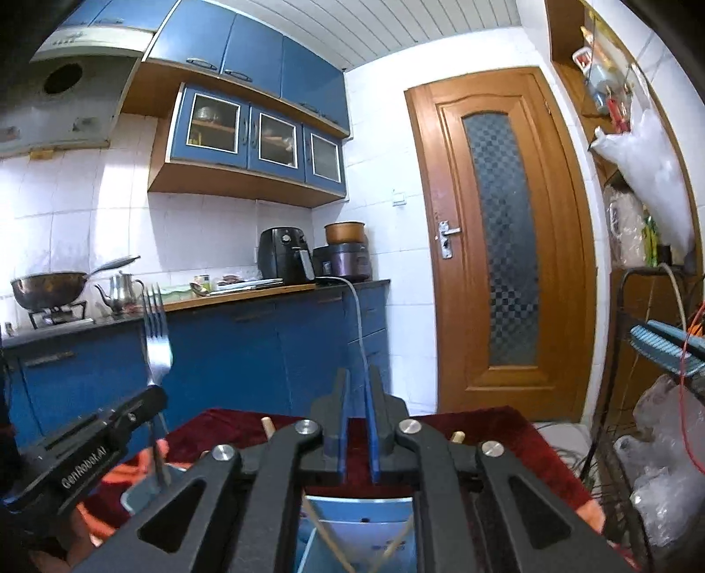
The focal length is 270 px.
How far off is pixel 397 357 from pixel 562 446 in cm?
105.5

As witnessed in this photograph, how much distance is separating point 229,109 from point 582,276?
1.757 metres

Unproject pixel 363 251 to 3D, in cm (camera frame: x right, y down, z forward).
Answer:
(5.3, -28.9, 141.4)

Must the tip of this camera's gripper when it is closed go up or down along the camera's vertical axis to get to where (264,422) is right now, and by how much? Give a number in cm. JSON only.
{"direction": "down", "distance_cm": 2.8}

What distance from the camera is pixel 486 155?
1048 mm

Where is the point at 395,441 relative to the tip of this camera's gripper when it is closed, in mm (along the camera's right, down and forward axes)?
(12, 7, -52)

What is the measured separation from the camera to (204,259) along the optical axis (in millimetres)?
1133

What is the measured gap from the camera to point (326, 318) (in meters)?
1.107

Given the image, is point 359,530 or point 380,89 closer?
point 359,530

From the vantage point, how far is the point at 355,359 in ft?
4.172

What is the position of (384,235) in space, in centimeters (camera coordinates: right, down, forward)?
(17.3, -39.7, 148.5)

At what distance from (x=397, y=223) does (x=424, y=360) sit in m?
0.774

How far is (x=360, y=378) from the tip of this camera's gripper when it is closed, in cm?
122.4

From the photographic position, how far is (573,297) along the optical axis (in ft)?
3.082

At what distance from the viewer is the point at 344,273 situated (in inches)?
53.88

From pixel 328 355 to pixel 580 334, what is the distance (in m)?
1.184

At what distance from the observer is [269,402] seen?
85.2 cm

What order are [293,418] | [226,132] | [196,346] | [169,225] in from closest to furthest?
[293,418] < [196,346] < [226,132] < [169,225]

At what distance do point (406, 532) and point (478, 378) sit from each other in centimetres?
128.0

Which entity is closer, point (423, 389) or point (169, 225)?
point (169, 225)

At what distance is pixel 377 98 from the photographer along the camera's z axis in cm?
134.0

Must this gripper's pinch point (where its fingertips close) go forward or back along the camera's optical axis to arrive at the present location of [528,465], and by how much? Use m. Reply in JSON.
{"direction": "forward", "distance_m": 0.093}

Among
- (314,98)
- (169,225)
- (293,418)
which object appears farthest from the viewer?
(314,98)

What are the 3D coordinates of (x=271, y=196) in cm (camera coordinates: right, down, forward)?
(-45.1, -60.4, 136.2)

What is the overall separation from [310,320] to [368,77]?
5.380 ft

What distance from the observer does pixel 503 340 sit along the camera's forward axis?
1148mm

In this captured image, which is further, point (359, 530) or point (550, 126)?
point (550, 126)
